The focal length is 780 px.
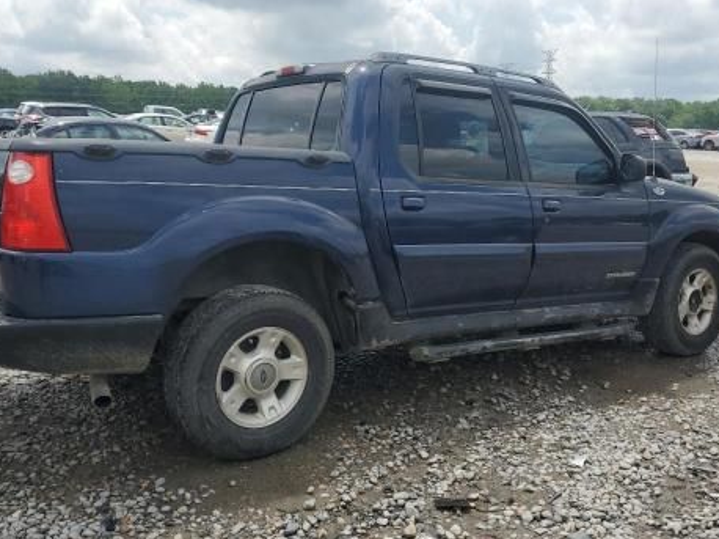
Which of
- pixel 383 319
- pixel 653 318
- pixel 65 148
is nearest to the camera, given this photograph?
pixel 65 148

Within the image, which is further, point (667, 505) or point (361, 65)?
point (361, 65)

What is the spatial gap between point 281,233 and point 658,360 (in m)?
3.27

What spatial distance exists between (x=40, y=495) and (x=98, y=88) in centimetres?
7874

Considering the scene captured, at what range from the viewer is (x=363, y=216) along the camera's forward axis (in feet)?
13.0

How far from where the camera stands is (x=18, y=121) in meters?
25.5

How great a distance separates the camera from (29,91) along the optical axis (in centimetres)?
6857

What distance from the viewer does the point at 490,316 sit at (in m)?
4.55

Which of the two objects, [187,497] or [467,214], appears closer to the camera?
[187,497]

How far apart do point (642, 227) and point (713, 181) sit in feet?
70.5

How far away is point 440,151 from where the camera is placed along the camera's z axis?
433cm

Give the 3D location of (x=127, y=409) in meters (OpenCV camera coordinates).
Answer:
(-1.28, 0.77, 4.27)

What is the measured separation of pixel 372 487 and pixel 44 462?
5.13ft

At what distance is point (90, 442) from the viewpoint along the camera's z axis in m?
3.89

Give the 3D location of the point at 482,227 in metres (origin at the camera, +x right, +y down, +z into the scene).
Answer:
(0.69, -0.24, 4.40)

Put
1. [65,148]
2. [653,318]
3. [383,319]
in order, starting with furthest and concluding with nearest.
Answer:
1. [653,318]
2. [383,319]
3. [65,148]

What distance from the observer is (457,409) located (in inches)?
178

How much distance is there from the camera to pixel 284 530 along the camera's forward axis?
10.5 feet

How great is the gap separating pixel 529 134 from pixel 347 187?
146cm

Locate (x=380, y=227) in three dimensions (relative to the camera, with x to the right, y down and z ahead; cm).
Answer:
(11, -22, 402)

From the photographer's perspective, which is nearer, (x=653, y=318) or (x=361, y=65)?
(x=361, y=65)

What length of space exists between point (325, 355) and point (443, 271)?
34.2 inches

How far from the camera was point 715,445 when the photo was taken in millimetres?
4183
